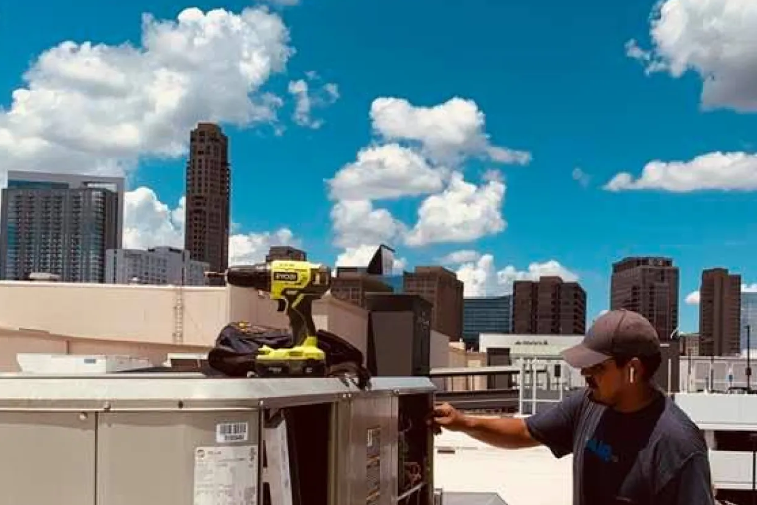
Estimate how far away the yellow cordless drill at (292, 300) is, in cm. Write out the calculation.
Edges: (276, 259), (276, 375)
Real size: about 31.3 cm
Size in the image = 375 - 259 = 116 px
Focal length: about 900 px
Distance from the camera = focal length * real size / size in the image = 900 * 31.3 / 116 = 242.8 cm
